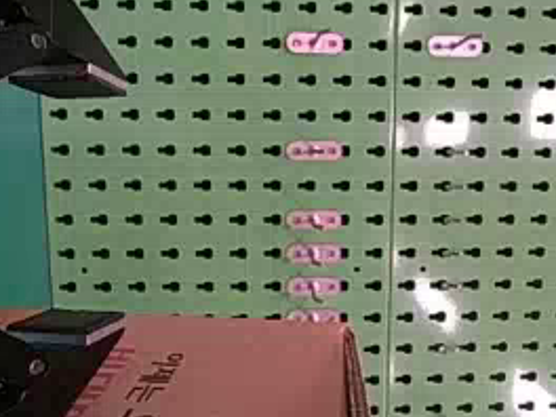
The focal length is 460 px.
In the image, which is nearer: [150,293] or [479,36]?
[479,36]

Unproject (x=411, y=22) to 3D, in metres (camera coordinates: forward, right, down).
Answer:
(0.643, 0.195, -0.272)

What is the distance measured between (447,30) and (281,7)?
0.804 ft

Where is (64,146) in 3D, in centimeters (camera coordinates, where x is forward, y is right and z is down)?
(70.1, -31.4, -9.2)

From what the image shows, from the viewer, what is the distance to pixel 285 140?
677 millimetres

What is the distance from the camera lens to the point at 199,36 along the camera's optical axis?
26.10 inches

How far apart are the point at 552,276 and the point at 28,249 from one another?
81.3 centimetres

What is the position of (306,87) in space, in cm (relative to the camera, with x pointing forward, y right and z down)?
(66.3, 4.3, -17.7)

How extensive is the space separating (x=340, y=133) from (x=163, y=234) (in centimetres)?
30.7

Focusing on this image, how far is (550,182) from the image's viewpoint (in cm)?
66.3

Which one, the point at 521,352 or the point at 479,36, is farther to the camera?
the point at 521,352

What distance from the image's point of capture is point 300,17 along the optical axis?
0.652m

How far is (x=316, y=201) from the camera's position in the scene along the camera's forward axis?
2.256ft

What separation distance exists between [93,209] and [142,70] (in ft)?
0.717

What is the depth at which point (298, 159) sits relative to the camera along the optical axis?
26.78 inches

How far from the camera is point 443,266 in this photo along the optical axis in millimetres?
693

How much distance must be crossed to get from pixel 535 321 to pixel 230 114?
58.2 centimetres

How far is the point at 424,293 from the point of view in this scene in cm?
70.0

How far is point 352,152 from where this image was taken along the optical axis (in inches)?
26.54

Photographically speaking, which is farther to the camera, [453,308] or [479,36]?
[453,308]

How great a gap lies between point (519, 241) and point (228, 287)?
46.0 centimetres
